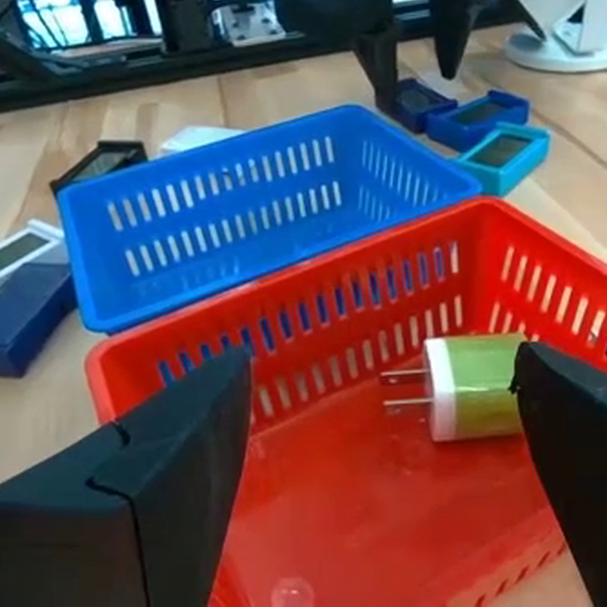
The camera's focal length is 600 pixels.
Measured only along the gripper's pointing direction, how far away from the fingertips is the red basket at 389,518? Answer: Around 0.053 metres to go.
